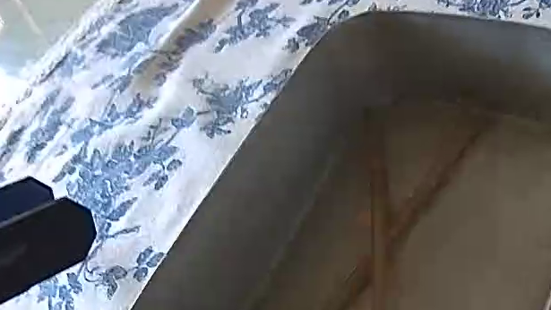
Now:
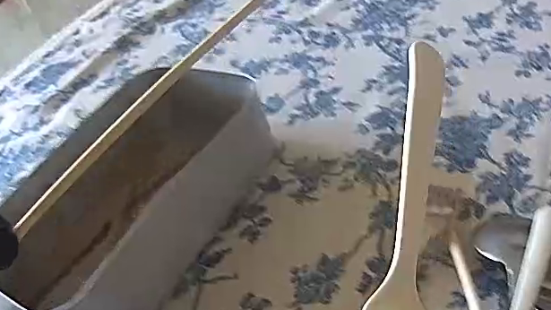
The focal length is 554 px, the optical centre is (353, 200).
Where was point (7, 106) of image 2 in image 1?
[76, 79]
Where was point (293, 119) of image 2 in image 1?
out of view
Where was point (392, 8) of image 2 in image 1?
out of view
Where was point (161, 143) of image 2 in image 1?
[380, 139]
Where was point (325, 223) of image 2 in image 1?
out of view
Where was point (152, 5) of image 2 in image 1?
out of view
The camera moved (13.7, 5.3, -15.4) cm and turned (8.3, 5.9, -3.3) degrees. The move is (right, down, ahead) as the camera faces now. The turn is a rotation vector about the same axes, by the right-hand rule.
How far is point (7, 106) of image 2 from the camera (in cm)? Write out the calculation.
Same point in image 1: (76, 79)
Lens distortion: too large to triangulate
Depth: about 52.5 cm
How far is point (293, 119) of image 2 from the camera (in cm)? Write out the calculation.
Same point in image 1: out of view, so can't triangulate
Depth: about 41.3 cm
